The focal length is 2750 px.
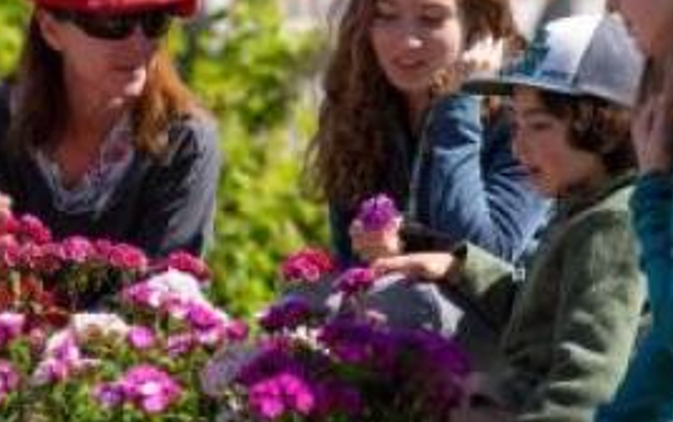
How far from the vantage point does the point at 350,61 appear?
5.60 metres

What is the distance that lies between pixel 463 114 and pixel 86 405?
1338mm

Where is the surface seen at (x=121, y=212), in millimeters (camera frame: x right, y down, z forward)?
(-447, 3, 5704)

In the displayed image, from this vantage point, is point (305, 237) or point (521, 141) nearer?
point (521, 141)

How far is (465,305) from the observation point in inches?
185

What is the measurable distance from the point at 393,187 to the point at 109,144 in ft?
2.03

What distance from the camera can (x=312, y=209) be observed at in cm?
823

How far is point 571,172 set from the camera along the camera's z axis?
455cm

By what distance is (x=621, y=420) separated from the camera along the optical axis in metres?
4.23

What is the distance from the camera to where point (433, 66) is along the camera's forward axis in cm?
549

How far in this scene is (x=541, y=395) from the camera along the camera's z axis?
4.27 metres

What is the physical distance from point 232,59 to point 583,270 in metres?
4.16

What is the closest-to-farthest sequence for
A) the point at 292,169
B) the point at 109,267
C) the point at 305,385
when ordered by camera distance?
the point at 305,385 < the point at 109,267 < the point at 292,169

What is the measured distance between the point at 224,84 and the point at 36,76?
8.36ft

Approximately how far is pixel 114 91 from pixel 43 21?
215 millimetres

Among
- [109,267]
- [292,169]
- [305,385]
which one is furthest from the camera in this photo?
[292,169]

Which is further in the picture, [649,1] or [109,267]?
[109,267]

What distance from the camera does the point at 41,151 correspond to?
18.8ft

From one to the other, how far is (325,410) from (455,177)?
1372mm

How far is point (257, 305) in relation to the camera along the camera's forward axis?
747 cm

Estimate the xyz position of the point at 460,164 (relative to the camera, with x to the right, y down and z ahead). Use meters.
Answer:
(0.24, -0.09, 5.31)

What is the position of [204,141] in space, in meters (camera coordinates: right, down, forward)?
(-0.28, -0.14, 5.74)

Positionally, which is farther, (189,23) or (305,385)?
(189,23)
